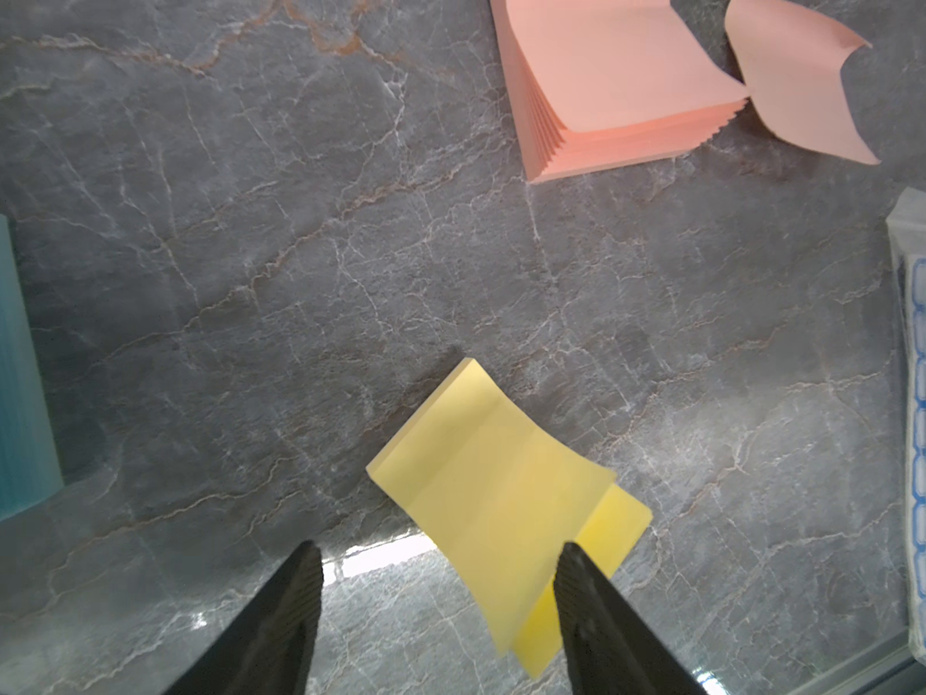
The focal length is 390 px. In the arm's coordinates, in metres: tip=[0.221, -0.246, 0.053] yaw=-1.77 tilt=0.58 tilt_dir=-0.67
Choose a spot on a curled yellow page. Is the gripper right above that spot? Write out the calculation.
Curled yellow page: pixel (483, 442)
Spot straight below the gripper: (401, 509)
Error right in the image: about 0.028 m
Error up in the image: about 0.020 m
Image right, in the arm's axes = (cos(yaw), sin(yaw)) = (cos(-1.77), sin(-1.77)) = (-0.198, -0.980)
Image up, in the arm's axes = (-sin(yaw), cos(yaw)) = (0.980, -0.198)
Move = error right * image right + error up * image up = 0.028 * (-0.198, -0.980) + 0.020 * (0.980, -0.198) = (0.014, -0.031) m
Target = tip + move = (0.221, -0.246) + (0.014, -0.031) = (0.235, -0.277) m
Length of the move = sqrt(0.014^2 + (-0.031)^2) = 0.034 m
Lined up (within 0.02 m)? 0.034 >= 0.02, so no
